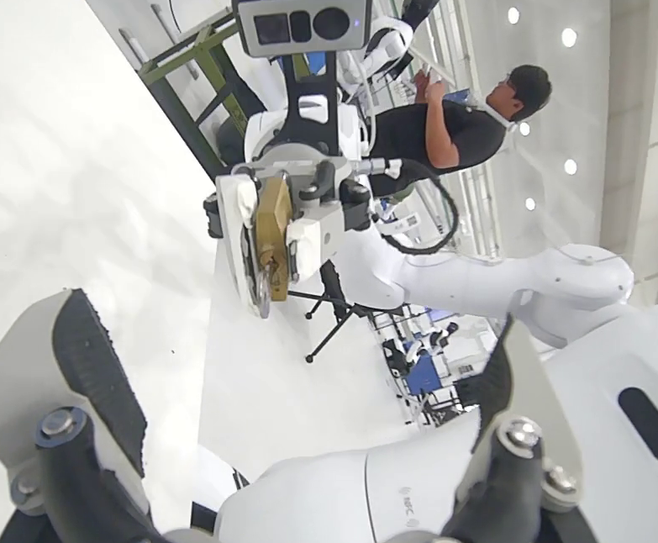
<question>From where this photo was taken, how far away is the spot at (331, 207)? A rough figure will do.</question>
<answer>about 19 cm</answer>
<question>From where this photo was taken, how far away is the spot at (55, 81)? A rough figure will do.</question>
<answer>about 39 cm</answer>
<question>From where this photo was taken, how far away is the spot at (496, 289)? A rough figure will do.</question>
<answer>about 55 cm</answer>
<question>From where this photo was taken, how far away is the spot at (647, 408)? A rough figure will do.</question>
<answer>about 33 cm</answer>
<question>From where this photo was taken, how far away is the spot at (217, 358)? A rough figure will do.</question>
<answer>about 174 cm</answer>
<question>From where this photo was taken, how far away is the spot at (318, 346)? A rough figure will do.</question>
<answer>about 301 cm</answer>
